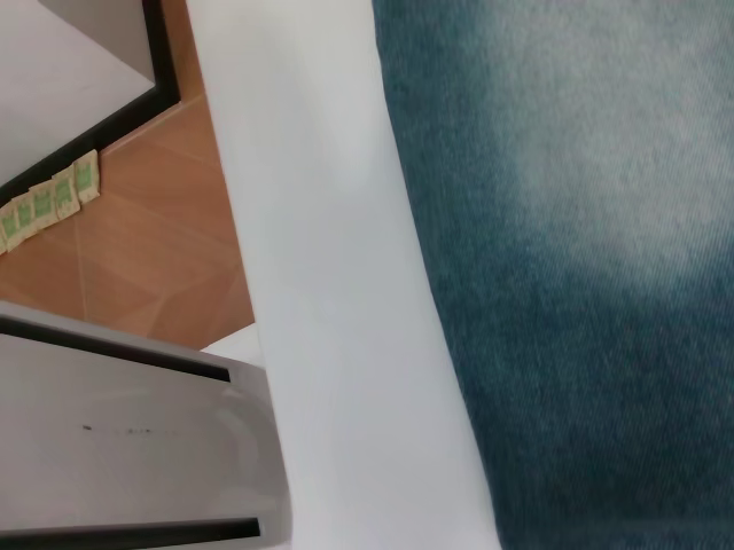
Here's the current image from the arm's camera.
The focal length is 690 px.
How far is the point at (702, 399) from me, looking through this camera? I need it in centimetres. approximately 21.0 centimeters
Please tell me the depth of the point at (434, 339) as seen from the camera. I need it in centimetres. approximately 25.1 centimeters
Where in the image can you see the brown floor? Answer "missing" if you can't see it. (150, 229)
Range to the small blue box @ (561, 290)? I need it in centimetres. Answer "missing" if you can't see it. missing
